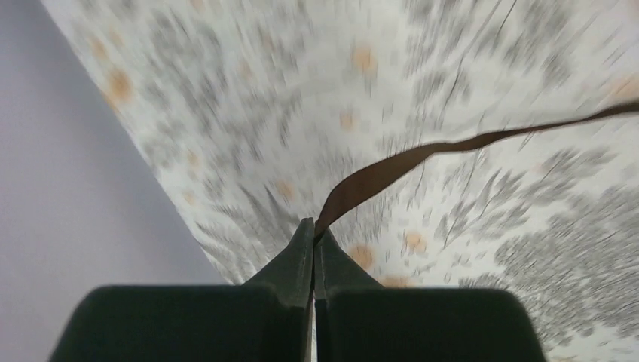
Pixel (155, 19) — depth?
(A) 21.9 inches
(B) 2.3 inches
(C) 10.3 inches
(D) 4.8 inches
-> (C)
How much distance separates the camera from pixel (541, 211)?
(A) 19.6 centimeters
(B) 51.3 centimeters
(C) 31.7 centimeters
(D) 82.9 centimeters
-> (A)
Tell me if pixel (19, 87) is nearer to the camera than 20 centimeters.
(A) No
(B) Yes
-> (A)
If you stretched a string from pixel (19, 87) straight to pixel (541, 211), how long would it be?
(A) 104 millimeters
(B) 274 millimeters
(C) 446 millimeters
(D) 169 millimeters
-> (C)
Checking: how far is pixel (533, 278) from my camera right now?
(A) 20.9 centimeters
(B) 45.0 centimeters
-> (A)
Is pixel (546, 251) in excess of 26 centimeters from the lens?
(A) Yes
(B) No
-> (B)
